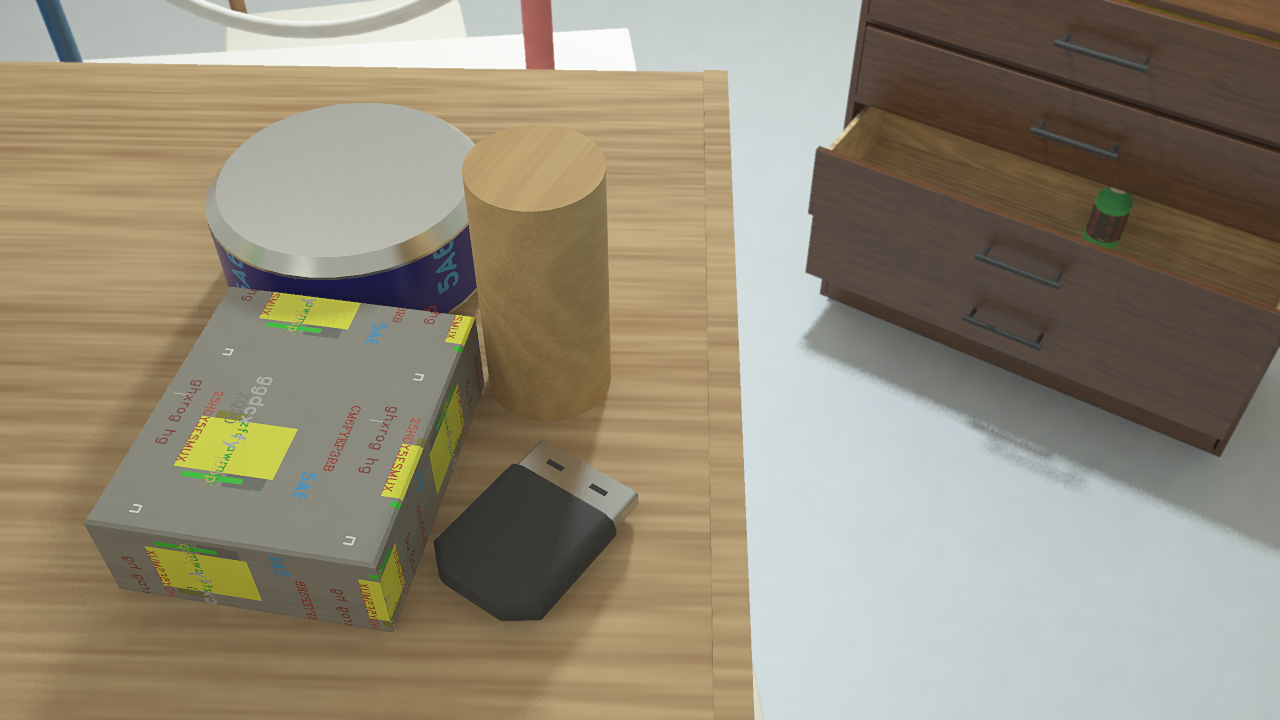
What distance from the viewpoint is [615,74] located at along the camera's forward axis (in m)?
0.467

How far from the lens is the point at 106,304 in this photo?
37.6cm

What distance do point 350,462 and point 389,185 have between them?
10.3 centimetres

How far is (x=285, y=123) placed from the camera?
38.3cm

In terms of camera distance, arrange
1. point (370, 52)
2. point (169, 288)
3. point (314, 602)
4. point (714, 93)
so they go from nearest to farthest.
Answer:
point (314, 602) → point (169, 288) → point (714, 93) → point (370, 52)

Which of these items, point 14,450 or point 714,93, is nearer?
point 14,450

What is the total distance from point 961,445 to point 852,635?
45.5cm

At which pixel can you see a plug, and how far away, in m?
(532, 534), 0.303 m

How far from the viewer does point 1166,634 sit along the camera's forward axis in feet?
6.125

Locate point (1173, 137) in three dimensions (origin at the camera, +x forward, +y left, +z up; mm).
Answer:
(1789, -794, 331)

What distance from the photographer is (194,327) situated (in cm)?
36.8

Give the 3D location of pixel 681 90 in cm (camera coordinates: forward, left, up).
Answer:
(45.9, -1.6, 10.3)

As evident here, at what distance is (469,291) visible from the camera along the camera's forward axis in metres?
0.370

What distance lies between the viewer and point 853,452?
6.968ft

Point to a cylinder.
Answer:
[541, 268]

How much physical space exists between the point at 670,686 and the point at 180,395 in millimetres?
145

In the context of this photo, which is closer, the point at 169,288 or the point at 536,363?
the point at 536,363

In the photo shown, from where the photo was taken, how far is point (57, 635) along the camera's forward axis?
11.54 inches

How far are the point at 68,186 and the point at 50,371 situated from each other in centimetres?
9.2
